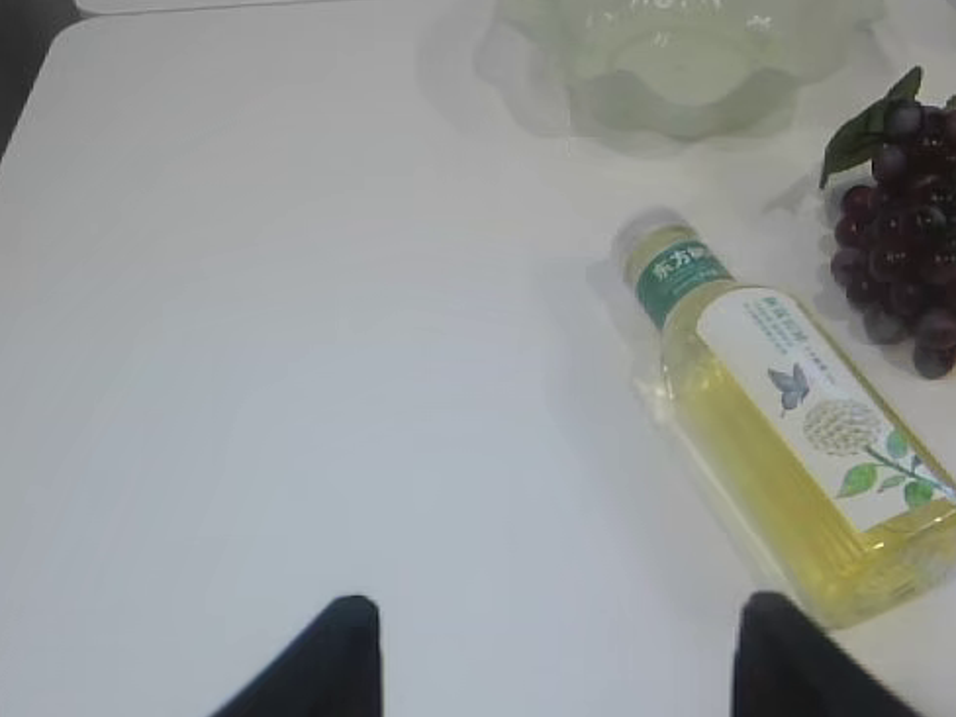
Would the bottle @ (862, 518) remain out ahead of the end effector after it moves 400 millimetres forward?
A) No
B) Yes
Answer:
A) No
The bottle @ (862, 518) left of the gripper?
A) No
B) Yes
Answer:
A) No
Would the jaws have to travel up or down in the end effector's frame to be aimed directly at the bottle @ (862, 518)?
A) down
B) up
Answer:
A) down
